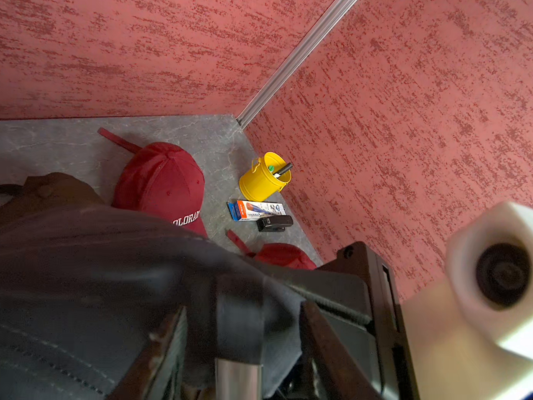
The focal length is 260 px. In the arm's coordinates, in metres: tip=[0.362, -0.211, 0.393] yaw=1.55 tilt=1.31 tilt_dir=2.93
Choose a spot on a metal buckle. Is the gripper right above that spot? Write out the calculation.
Metal buckle: pixel (239, 379)
Where the gripper would land: (243, 314)
Gap right in the picture ≈ 0.004 m
Gap up in the picture ≈ -0.017 m
Picture right, in the arm's axes = (cos(yaw), sin(yaw)) = (cos(1.55), sin(1.55)) = (0.021, 1.000)
Picture up, in the arm's axes = (-sin(yaw), cos(yaw)) = (-1.000, 0.021)
Move = gap right * picture right + gap up * picture up = 0.004 * (0.021, 1.000) + (-0.017) * (-1.000, 0.021) = (0.017, 0.004) m
New position = tip + move = (0.362, -0.211) + (0.017, 0.004) = (0.379, -0.207) m
Length of the move = sqrt(0.017^2 + 0.004^2) = 0.017 m
Lined up (within 0.02 m)? 0.017 < 0.02, so yes
